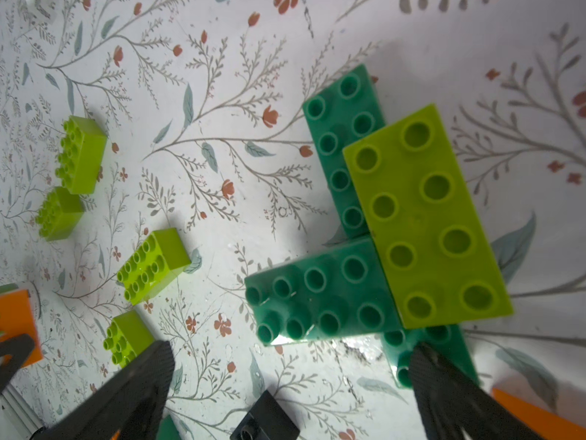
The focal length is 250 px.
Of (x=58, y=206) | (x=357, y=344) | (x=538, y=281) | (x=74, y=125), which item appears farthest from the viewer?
(x=58, y=206)

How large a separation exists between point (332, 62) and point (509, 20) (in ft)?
0.233

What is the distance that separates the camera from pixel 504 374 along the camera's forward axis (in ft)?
0.350

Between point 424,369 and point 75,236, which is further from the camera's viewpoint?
point 75,236

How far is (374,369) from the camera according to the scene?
0.134 m

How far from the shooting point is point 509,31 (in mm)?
94

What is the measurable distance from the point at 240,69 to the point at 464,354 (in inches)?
7.03

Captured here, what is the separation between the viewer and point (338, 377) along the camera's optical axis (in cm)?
14.5

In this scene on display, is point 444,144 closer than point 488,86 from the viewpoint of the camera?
Yes

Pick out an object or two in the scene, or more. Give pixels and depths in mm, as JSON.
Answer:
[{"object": "lime green brick", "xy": [428, 217], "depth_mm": 79}]

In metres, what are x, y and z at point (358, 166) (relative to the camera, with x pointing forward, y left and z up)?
(0.085, -0.022, 0.017)

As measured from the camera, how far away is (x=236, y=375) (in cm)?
18.5

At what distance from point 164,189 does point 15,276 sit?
434 millimetres

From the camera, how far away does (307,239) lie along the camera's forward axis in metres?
0.146

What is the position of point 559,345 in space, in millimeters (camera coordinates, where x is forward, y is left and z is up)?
(97, -103, -45)

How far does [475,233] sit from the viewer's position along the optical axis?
7.4cm

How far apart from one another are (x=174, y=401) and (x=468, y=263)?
0.262 metres

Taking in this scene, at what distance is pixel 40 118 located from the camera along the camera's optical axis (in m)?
0.310
